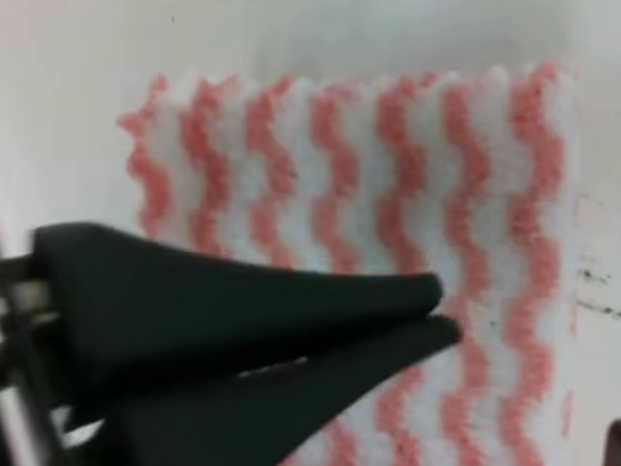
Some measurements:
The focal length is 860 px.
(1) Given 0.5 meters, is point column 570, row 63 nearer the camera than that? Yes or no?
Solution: Yes.
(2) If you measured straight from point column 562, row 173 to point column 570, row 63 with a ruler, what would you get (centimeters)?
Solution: 2.9 centimeters.
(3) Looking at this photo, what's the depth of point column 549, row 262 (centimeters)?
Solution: 17.9 centimeters.
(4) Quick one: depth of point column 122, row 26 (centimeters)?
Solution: 21.8 centimeters.
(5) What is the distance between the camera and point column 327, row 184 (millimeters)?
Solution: 186 millimeters.
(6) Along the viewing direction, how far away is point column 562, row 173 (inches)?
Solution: 6.9 inches.
